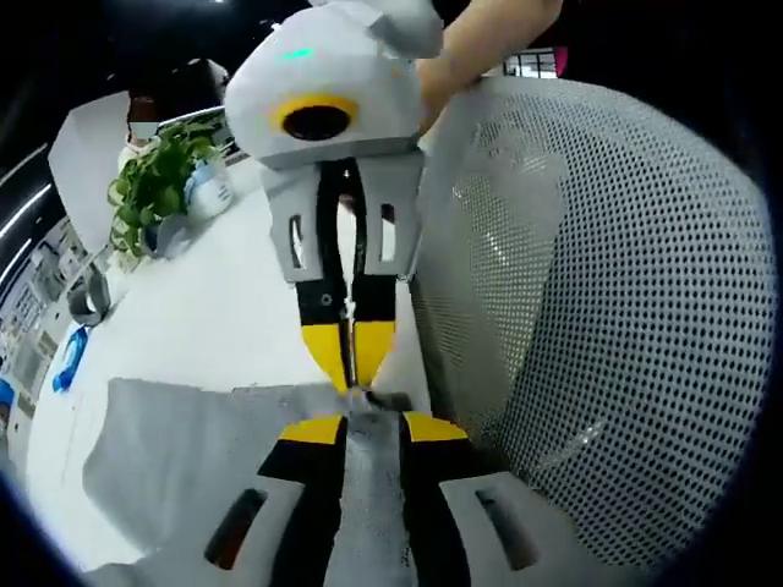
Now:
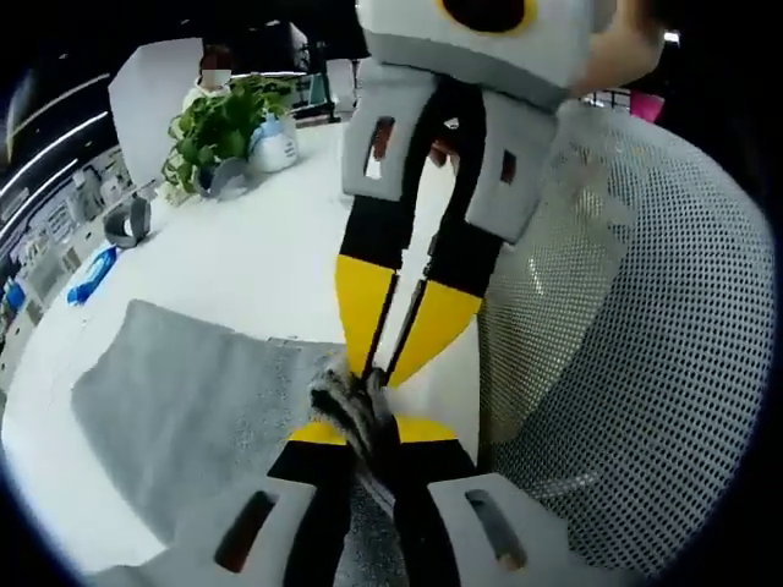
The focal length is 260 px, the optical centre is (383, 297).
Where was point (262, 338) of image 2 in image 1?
[227, 390]
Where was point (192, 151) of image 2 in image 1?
[133, 215]
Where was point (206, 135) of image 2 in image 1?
[142, 196]
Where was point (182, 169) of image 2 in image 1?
[128, 234]
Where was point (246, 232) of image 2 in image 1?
[197, 288]
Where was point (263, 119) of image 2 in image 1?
[193, 167]
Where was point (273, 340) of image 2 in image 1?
[237, 390]
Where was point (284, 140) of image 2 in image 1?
[216, 184]
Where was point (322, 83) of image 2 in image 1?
hidden
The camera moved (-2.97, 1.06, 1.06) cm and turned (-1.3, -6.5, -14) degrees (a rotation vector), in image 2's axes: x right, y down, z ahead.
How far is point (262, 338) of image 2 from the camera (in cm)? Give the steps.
Match in image 1: (227, 390)
Lens distortion: too large to triangulate
Depth by eye: about 19.2 cm
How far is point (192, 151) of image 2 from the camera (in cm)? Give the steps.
Match in image 1: (133, 215)
Lens distortion: too large to triangulate
Depth by eye: about 42.8 cm
